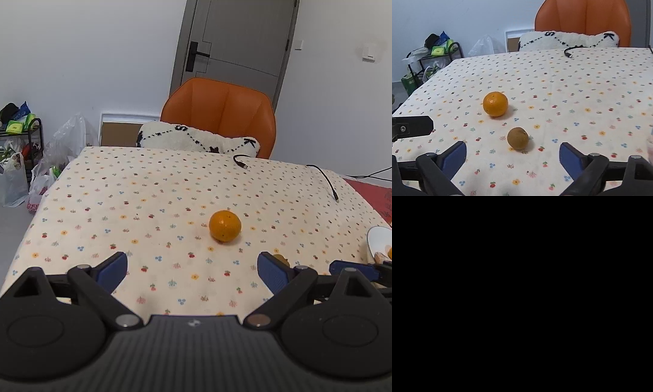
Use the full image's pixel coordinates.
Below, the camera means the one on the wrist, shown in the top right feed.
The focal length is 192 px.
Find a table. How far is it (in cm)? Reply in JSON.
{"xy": [583, 88], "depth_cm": 31.7}
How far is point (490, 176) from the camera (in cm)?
20.3
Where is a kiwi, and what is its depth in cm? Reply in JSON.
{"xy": [518, 138], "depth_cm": 22.2}
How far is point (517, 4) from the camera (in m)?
1.55
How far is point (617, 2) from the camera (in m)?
0.66
